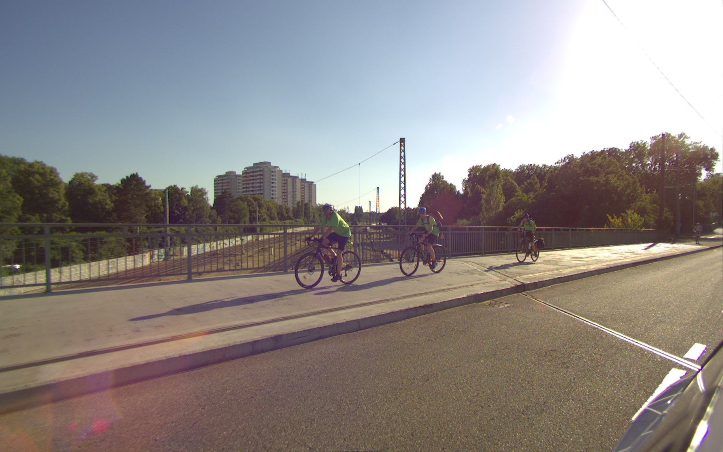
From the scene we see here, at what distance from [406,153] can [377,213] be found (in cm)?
4604

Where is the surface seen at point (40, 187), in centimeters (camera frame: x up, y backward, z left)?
(555, -6383, 5396)

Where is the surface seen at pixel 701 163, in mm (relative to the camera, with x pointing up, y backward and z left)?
(10127, -67167, -61901)

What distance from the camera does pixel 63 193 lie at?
7161cm

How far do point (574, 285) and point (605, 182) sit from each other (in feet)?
142

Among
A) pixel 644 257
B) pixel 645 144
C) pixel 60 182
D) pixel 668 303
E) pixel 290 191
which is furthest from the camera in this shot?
pixel 645 144

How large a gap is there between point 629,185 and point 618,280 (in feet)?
128

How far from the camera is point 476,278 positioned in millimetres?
8944

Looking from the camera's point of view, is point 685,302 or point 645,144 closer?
point 685,302

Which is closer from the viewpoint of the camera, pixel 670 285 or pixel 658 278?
pixel 670 285

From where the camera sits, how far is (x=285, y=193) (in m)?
28.1

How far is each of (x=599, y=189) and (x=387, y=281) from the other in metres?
46.2

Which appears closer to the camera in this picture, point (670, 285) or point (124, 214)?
point (670, 285)

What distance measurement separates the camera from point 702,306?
6.99 meters

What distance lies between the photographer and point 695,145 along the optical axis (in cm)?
6560

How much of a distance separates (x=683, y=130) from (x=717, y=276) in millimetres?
73689

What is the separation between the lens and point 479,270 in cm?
1038

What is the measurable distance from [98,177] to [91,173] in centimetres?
222

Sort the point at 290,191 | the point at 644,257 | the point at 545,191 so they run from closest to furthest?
1. the point at 644,257
2. the point at 290,191
3. the point at 545,191

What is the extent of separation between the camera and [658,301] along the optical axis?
7413 millimetres

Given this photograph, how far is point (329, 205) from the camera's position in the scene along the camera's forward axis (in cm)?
772

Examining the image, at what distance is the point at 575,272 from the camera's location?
10.7 metres

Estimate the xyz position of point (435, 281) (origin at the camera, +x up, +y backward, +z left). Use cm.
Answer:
(-129, -838, -176)
